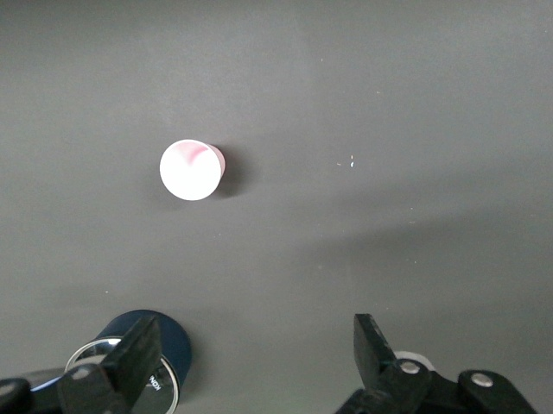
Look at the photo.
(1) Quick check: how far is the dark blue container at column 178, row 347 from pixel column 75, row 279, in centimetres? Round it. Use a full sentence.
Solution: The actual distance between the dark blue container at column 178, row 347 and pixel column 75, row 279 is close to 20 centimetres.
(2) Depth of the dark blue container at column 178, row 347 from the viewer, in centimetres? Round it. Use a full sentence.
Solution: From the lens, the dark blue container at column 178, row 347 is about 53 centimetres away.
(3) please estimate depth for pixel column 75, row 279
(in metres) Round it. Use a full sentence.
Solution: The distance between the lens and pixel column 75, row 279 is 0.55 metres.
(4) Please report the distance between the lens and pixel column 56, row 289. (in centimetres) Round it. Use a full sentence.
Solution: In this image, the depth of pixel column 56, row 289 is roughly 55 centimetres.
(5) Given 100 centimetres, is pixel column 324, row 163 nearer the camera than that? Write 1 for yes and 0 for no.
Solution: 1
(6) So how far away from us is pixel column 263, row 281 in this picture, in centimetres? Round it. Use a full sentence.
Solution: The depth of pixel column 263, row 281 is 53 centimetres.
